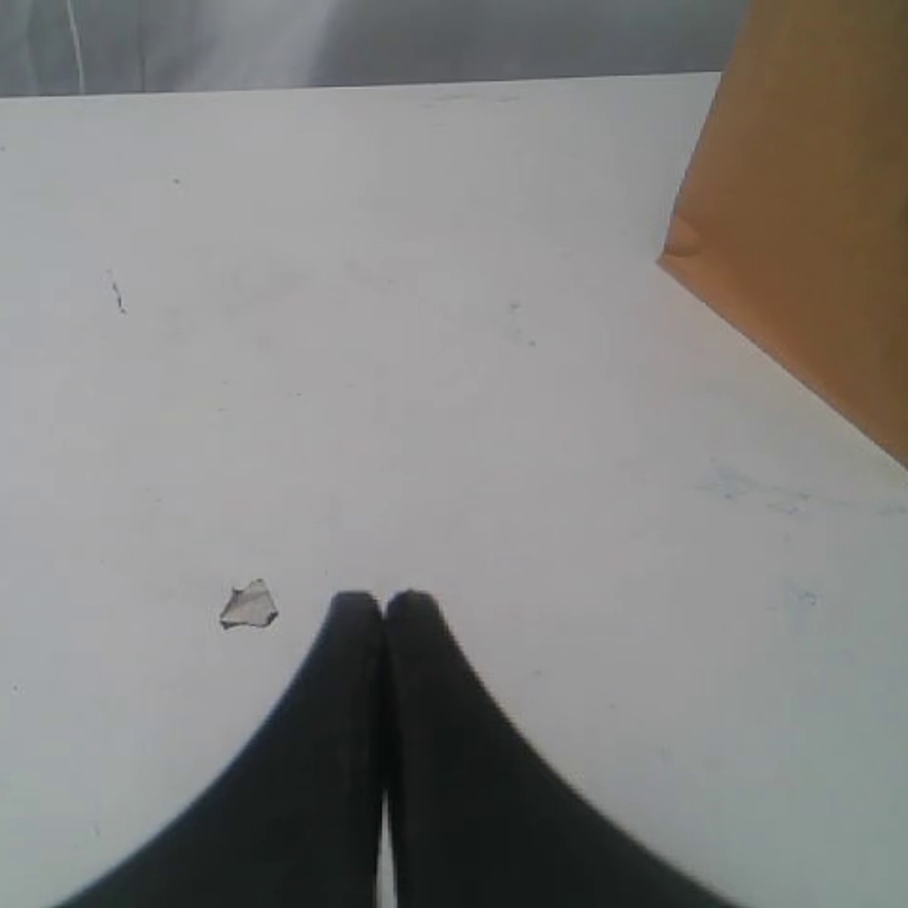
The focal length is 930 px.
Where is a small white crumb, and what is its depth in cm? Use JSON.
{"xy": [250, 606], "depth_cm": 35.3}
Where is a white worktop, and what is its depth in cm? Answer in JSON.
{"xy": [148, 379], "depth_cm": 45.2}
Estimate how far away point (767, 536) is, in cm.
41.5
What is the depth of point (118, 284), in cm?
51.3
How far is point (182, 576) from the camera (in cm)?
36.0
